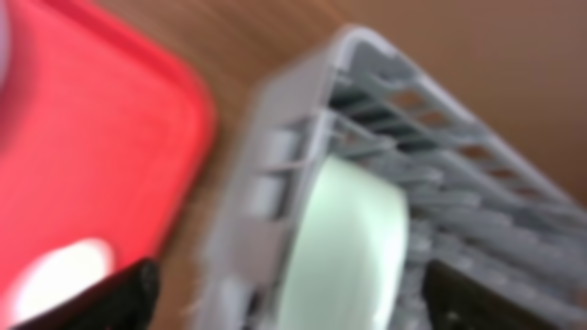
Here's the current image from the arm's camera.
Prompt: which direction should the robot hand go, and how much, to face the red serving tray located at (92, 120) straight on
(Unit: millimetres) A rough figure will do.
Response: Left by 123 millimetres; up by 20 millimetres

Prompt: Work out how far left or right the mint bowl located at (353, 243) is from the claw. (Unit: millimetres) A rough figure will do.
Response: Right by 29 millimetres

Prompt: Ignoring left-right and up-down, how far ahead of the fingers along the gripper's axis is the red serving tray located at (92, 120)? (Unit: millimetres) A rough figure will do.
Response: About 104 millimetres

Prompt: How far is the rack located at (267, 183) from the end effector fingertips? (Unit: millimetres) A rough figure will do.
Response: About 81 millimetres

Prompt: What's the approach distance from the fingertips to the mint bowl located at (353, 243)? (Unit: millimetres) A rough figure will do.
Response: About 38 millimetres

